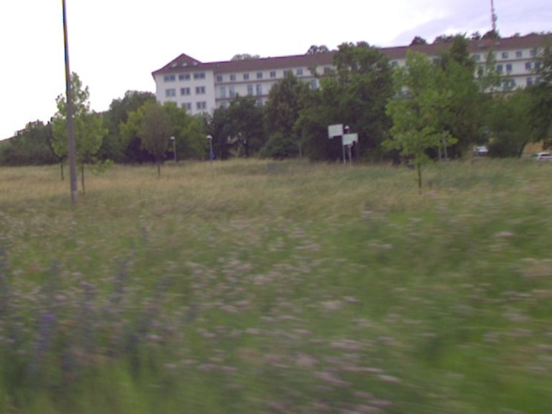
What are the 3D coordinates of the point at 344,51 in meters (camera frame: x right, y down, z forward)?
(6.22, -14.32, 73.16)

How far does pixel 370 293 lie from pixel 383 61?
2741 inches

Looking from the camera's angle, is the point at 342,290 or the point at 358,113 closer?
the point at 342,290

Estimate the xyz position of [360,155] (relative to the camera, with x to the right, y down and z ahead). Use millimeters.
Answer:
(7830, -4823, 74419)

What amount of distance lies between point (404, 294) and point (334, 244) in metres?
1.23

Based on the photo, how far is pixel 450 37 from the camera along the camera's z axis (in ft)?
240

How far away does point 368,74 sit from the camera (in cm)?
7177

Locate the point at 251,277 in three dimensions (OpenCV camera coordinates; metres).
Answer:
(-0.19, 0.49, 5.42)

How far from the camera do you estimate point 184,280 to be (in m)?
6.06

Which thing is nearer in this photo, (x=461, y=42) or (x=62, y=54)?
(x=62, y=54)

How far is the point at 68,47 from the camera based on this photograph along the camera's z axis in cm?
3566

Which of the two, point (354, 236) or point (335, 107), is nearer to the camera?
point (354, 236)

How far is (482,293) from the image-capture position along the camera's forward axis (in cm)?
497

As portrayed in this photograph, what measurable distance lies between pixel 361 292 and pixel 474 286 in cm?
68

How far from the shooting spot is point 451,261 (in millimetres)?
5390

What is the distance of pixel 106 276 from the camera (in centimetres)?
638

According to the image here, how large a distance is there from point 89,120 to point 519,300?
126 feet

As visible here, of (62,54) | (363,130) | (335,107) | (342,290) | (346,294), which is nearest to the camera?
(342,290)

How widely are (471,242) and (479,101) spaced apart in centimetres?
4427

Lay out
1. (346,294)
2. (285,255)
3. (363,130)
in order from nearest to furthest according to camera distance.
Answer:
(346,294) → (285,255) → (363,130)

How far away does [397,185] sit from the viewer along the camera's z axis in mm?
34116

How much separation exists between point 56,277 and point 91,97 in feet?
121

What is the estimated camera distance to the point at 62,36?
3549cm
